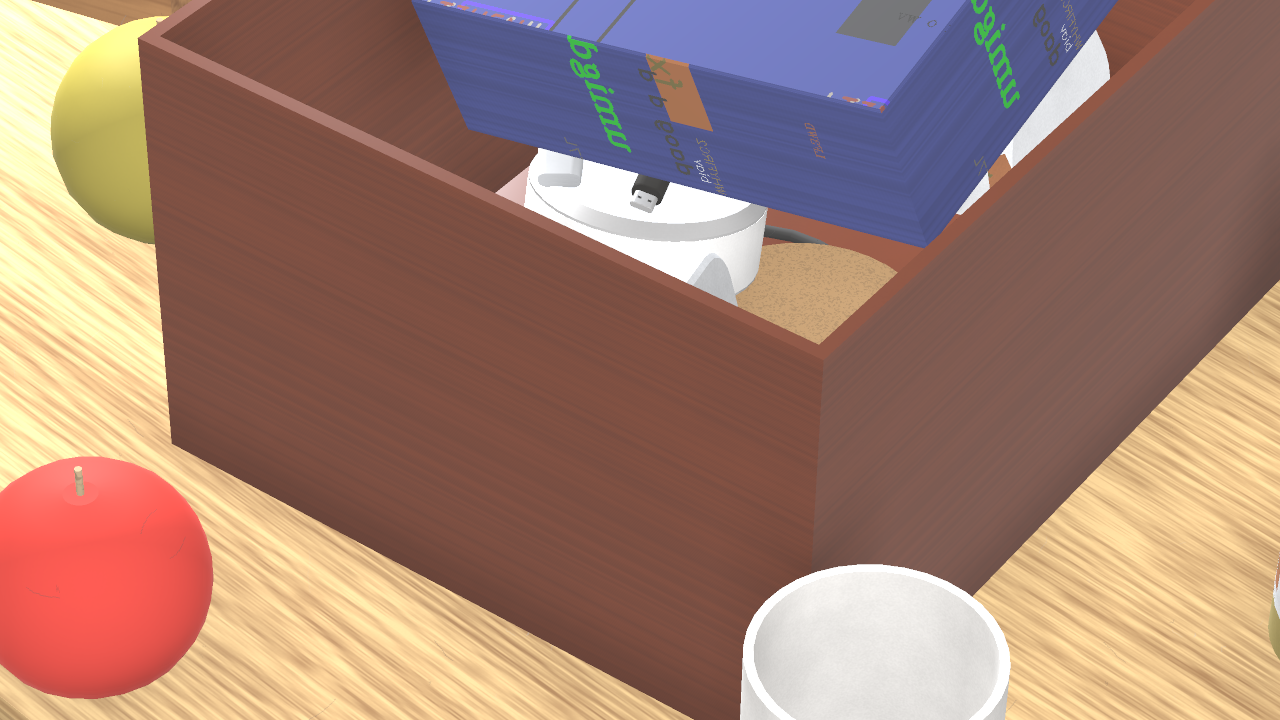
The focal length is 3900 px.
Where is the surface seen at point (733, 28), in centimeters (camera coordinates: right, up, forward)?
(3.0, 10.6, 124.9)

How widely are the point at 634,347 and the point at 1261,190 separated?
0.301 metres

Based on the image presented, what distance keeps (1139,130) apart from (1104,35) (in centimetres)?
25.7

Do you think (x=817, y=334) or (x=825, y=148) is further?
(x=817, y=334)

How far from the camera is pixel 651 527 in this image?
1199 mm

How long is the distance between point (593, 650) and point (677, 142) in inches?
6.66

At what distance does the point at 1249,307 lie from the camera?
4.584 ft

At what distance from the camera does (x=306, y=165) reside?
1208mm

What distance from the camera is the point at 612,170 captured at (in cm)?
136.8

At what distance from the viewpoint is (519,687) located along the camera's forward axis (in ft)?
4.095

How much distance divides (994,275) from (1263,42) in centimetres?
17.0

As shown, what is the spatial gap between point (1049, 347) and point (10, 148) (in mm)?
429

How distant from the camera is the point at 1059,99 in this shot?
1.327 metres

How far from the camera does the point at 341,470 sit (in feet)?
4.209

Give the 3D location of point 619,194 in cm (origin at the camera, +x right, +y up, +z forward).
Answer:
(-0.7, 5.7, 135.2)

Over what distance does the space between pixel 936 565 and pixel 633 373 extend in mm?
140

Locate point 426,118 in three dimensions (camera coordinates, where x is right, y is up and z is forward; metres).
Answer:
(-0.075, 0.085, 1.379)

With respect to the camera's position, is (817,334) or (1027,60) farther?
(817,334)

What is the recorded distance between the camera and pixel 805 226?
1.427 meters

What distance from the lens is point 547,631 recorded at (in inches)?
49.64
